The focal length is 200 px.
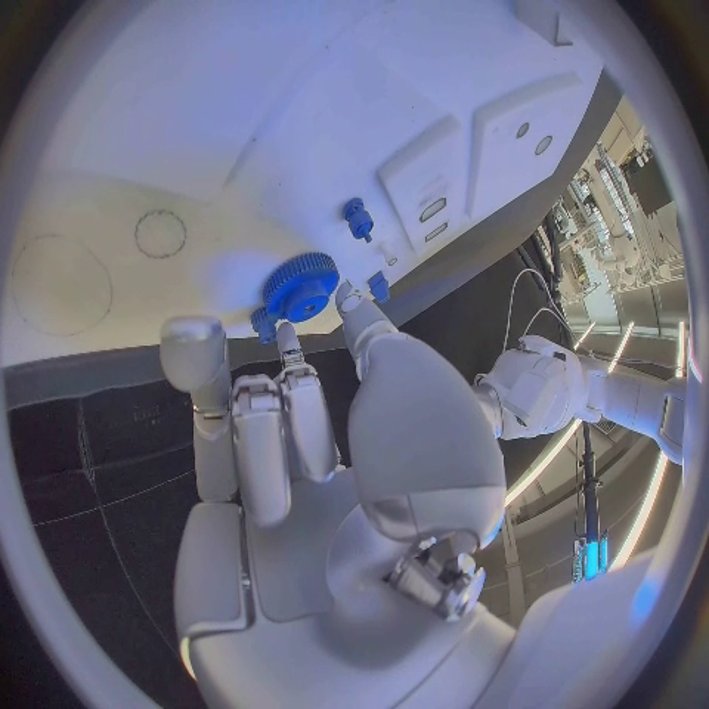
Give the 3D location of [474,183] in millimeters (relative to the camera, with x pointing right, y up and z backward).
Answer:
(101, 108, -117)

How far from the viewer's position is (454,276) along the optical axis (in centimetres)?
41.0

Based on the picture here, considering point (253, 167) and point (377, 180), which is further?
point (377, 180)

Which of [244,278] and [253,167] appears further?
[244,278]

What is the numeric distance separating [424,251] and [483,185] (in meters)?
0.083

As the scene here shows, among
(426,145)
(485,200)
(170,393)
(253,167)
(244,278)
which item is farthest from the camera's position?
(170,393)

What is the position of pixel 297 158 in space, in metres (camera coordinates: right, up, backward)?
(-0.021, 0.066, -0.067)

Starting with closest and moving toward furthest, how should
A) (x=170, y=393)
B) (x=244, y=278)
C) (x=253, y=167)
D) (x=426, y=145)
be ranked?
(x=253, y=167)
(x=426, y=145)
(x=244, y=278)
(x=170, y=393)

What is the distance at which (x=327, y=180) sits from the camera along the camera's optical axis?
0.085m

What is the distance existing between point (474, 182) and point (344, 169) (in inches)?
4.40

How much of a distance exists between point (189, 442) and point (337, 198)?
724 mm

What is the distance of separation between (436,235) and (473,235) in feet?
0.373

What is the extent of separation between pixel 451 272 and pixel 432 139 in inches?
12.89

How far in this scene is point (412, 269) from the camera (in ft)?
0.822

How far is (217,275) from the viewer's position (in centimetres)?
9.9

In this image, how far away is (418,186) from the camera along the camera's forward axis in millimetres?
104

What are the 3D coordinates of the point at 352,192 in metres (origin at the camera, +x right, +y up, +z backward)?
(0.003, 0.073, -0.099)

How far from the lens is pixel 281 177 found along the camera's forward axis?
2.82 inches

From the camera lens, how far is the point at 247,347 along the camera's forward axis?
0.703 ft

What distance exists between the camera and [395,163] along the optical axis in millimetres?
88

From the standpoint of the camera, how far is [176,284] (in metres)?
0.083

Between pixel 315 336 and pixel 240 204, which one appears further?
pixel 315 336

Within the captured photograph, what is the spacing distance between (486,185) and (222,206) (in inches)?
7.63
